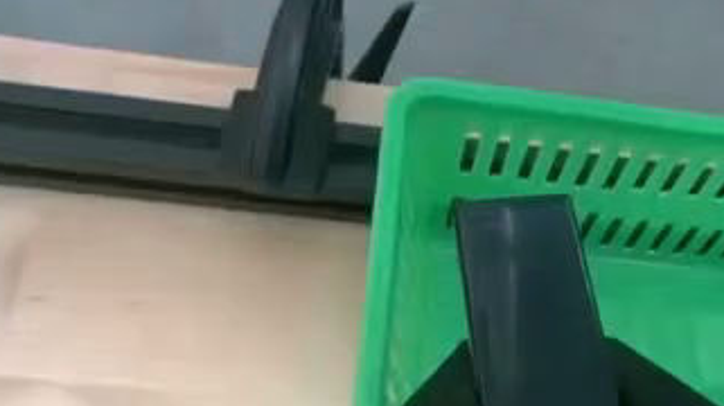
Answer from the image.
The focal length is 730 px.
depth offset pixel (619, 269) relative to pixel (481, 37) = -1087 mm
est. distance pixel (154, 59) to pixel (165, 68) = 4 mm
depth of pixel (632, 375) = 85 mm
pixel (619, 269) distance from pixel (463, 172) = 61 mm
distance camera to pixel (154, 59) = 225 mm
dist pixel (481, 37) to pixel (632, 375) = 1248 mm
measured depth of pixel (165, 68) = 223 mm
